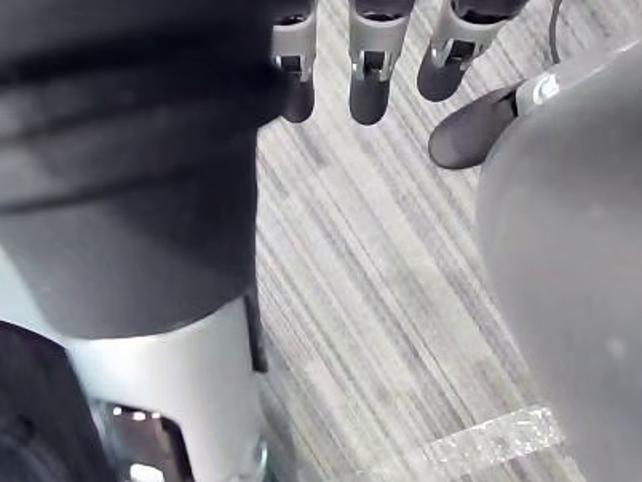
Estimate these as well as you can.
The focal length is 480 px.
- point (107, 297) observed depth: 5.3 cm.
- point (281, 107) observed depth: 6.2 cm.
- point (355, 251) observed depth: 65.5 cm.
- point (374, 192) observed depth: 63.4 cm.
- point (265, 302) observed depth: 71.3 cm.
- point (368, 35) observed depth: 13.9 cm.
